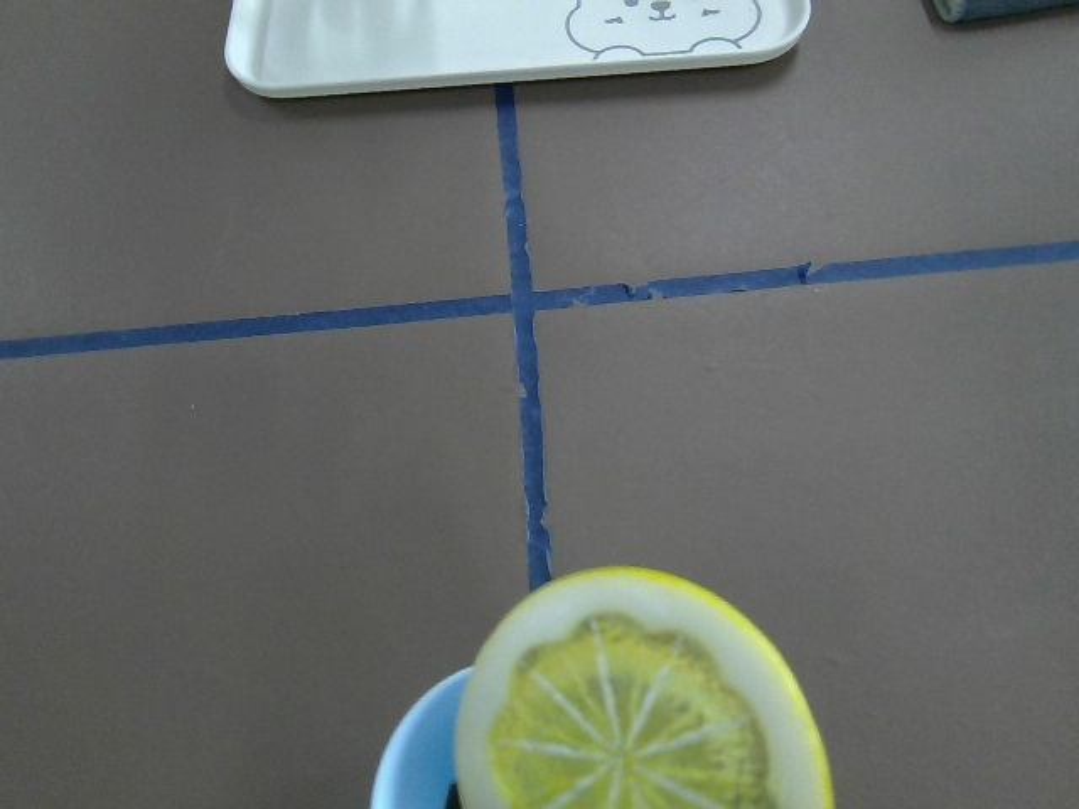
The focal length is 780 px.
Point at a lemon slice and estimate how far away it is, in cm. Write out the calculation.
Pixel: (624, 690)
Edge pixels: (466, 688), (798, 688)
Size in pixels = 798 - 466 = 332 px
True size ≈ 7.0 cm
Distance = focal length · true size / size in pixels = 780 · 7.0 / 332 = 16.4 cm
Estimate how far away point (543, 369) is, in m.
0.343
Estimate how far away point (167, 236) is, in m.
0.384
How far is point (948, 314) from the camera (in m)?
0.341
